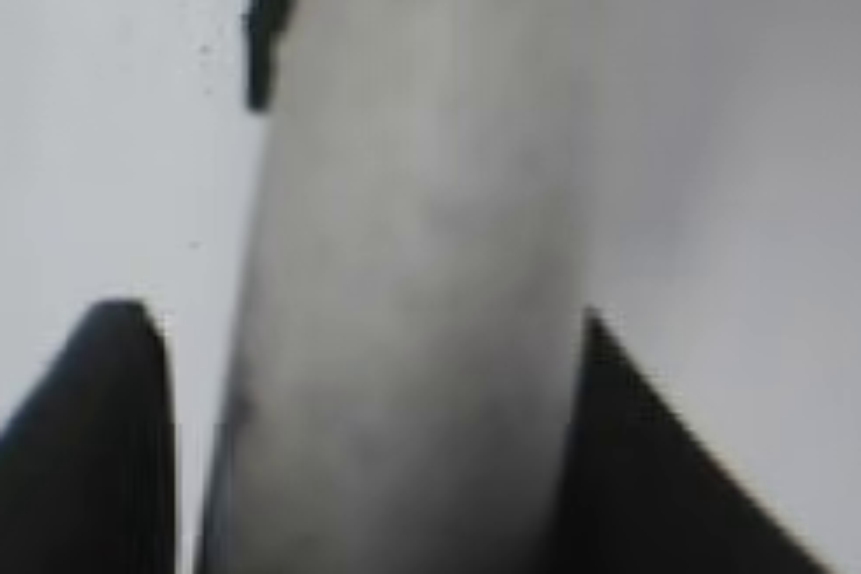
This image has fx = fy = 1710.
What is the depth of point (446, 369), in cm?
8.1
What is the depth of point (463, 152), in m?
0.077
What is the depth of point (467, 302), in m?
0.080
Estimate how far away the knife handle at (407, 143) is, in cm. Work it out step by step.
Physical span ≈ 1.6 cm
Edges: (268, 122), (593, 172)
Apparent span = √((593 - 268)² + (172 - 122)²) = 329 px
Depth = focal length × physical span / apparent span = 1710 × 1.6 / 329 = 8.3 cm
